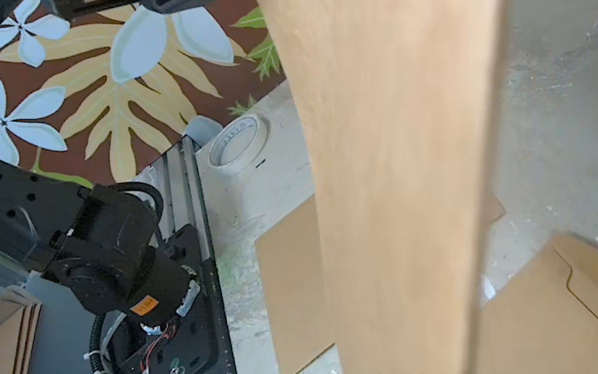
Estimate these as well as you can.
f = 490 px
- If I'm looking through this camera, how far away is the spot at (x=548, y=77)? Write numbers in words.
- Eighteen inches.
- In terms of depth, which comes first from the camera: the spot at (x=104, y=249) or the spot at (x=556, y=205)?
- The spot at (x=556, y=205).
- distance the spot at (x=128, y=51) and the spot at (x=288, y=213)
Write numbers in words.
- Fourteen inches.
- How far are the spot at (x=104, y=249) and the spot at (x=83, y=12) from each other? Write numbers in words.
- Thirteen inches.
- Give me the range from the camera to the spot at (x=83, y=12). Write numbers in words.
- Eight inches.
- Which of the spot at (x=128, y=51) and the spot at (x=510, y=252) is at the greater distance from the camera?
- The spot at (x=128, y=51).
- How far back from the lens is the spot at (x=288, y=213)? Write numbers in words.
- Twenty-three inches.
